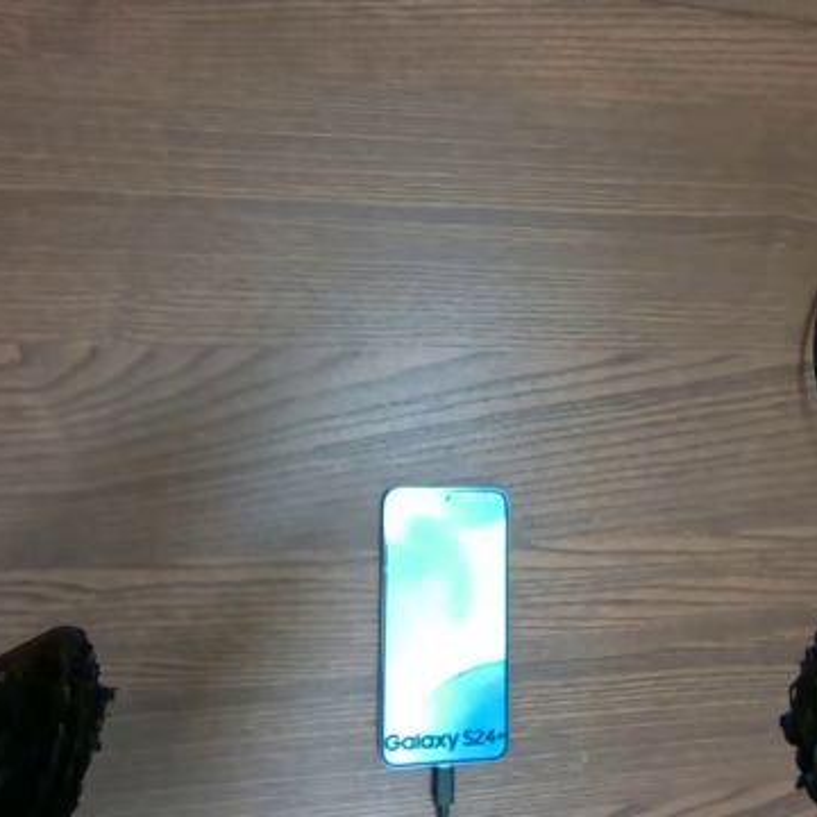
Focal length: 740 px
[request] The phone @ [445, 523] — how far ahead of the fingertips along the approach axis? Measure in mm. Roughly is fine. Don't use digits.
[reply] Two hundred ninety-four millimetres
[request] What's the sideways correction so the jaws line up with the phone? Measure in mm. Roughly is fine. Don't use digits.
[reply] Left by nine millimetres
